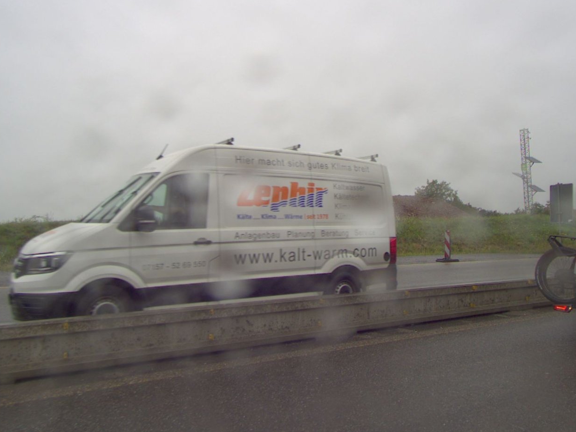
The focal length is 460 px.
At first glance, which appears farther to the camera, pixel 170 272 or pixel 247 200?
pixel 247 200

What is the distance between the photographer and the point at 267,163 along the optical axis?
6.72 meters

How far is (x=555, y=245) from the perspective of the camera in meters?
5.60

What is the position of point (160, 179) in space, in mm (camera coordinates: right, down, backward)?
(-1647, -451, -5847)

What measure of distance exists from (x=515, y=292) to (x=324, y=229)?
2.66 meters

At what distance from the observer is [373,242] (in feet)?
25.1

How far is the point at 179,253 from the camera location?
19.2ft

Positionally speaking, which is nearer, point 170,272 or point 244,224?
point 170,272

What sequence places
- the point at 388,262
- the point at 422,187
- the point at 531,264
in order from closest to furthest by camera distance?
1. the point at 531,264
2. the point at 388,262
3. the point at 422,187

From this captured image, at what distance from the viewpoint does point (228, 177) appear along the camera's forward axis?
246 inches

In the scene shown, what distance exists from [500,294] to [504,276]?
0.22 meters

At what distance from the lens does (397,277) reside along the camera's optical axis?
7.95m

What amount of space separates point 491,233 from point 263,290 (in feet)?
10.1

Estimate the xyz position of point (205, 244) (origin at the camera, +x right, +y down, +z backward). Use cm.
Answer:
(-111, 36, -605)

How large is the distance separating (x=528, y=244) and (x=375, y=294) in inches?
80.3

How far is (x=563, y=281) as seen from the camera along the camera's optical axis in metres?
5.51

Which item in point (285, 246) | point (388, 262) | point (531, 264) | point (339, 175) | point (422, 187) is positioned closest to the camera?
point (531, 264)

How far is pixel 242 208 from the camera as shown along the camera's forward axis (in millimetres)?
6420

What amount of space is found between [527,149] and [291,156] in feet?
10.2

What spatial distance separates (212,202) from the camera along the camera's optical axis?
611 centimetres

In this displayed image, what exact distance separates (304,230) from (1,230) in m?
15.9

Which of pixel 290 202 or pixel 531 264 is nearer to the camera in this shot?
pixel 531 264

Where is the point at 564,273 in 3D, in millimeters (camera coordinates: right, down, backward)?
(3208, 634, -5513)
